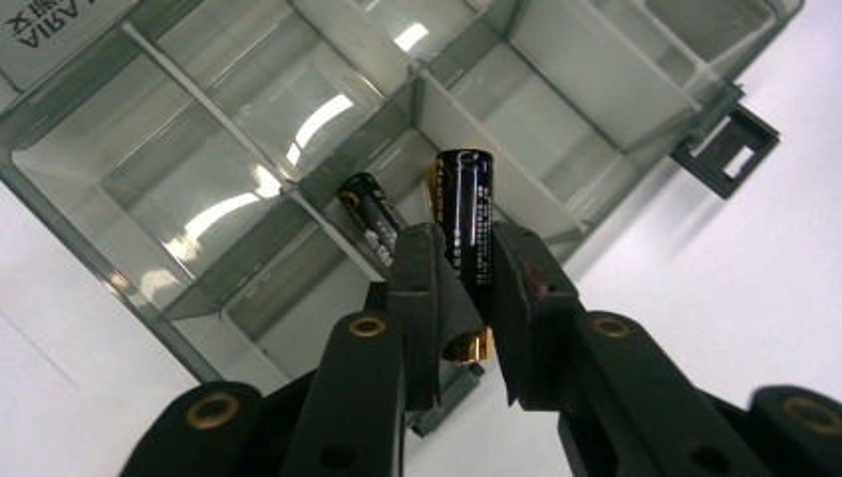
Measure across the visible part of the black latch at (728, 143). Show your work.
Real size ≈ 2.7 cm
Edge pixels: (697, 178), (753, 116)
Apparent size = √((753 − 697)² + (178 − 116)²) = 84 px
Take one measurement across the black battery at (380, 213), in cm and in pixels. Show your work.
Real size ≈ 1.3 cm
Edge pixels: (360, 228), (393, 205)
Apparent size = √((393 − 360)² + (228 − 205)²) = 40 px
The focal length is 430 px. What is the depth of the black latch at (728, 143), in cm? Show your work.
Distance = focal length × real size / apparent size = 430 × 2.7 / 84 = 13.8 cm
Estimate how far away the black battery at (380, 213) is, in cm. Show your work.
Distance = focal length × real size / apparent size = 430 × 1.3 / 40 = 14.0 cm
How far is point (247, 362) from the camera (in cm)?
14.5
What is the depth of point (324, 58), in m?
0.158
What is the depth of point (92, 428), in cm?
14.2
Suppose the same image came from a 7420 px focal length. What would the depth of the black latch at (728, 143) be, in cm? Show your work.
Distance = focal length × real size / apparent size = 7420 × 2.7 / 84 = 238.5 cm
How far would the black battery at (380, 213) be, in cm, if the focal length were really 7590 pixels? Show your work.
Distance = focal length × real size / apparent size = 7590 × 1.3 / 40 = 246.7 cm
